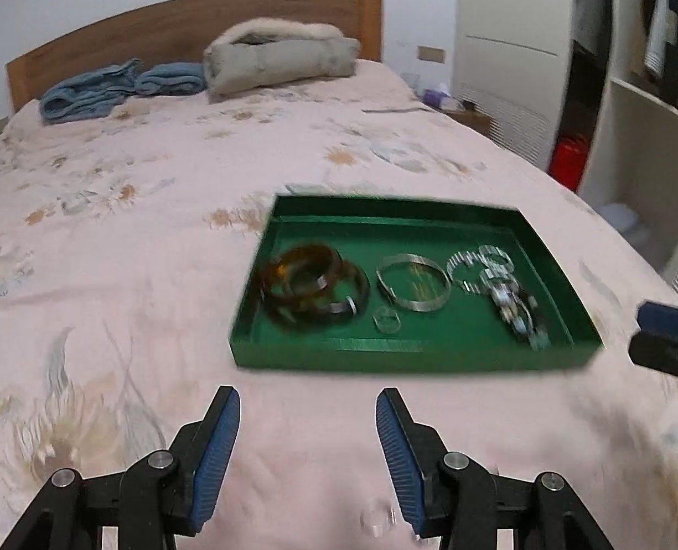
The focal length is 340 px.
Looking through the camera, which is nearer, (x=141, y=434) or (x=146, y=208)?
(x=141, y=434)

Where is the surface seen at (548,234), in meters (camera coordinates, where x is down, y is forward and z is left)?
(-0.061, 0.401, -0.286)

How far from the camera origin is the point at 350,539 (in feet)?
0.477

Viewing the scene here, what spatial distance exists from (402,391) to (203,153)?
1.840 feet

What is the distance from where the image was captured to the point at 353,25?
1291 mm

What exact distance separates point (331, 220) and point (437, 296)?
0.158 metres

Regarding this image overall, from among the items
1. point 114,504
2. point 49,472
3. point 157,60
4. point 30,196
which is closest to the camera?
point 114,504

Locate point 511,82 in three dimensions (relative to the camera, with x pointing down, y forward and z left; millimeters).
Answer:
(-905, 1250, -813)

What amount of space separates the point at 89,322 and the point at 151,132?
717 millimetres

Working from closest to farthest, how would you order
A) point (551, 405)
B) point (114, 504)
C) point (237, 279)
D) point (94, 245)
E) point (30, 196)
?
point (114, 504)
point (551, 405)
point (237, 279)
point (94, 245)
point (30, 196)

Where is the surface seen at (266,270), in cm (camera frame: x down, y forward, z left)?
(-0.4, 30.0, 6.4)

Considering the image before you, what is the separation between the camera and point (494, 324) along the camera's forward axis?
0.907ft

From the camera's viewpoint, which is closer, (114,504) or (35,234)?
(114,504)

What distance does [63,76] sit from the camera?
3.213 feet

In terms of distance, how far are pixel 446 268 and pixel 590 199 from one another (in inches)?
51.57

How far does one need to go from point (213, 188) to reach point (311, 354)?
1.108ft

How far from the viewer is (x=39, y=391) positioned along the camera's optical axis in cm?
18.7

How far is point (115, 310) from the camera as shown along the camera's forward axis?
26.3 cm

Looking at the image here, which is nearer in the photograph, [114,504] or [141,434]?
[114,504]

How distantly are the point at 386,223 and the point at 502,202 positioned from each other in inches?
8.35

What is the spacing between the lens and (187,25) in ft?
3.564

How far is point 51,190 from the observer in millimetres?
510

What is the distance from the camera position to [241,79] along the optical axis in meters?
0.941
